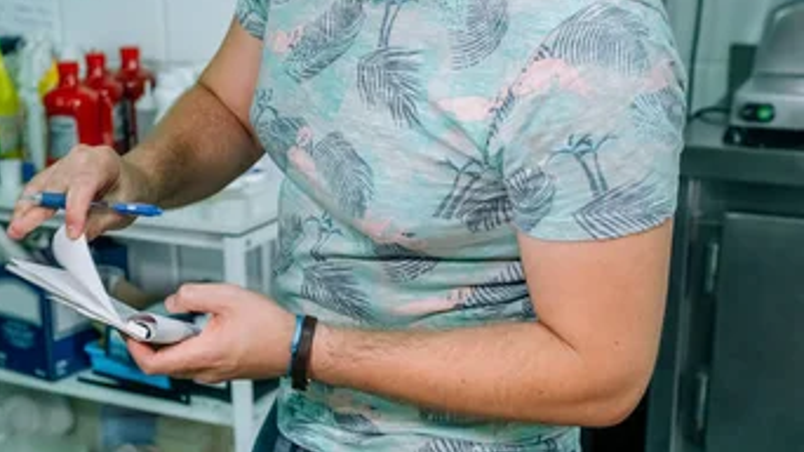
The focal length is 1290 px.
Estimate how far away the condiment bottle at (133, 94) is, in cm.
280.9
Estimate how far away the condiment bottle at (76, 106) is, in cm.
270.7
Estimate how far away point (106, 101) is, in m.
2.77
